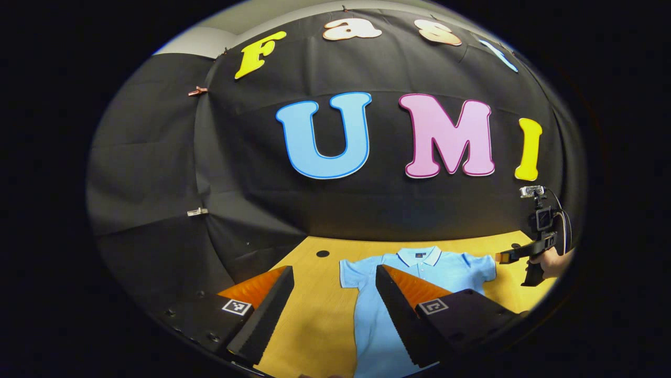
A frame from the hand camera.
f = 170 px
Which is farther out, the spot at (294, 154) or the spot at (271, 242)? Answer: The spot at (271, 242).
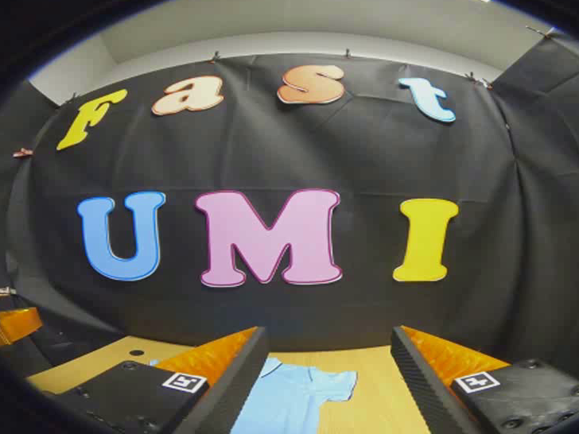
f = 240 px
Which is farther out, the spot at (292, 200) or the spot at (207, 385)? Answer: The spot at (292, 200).
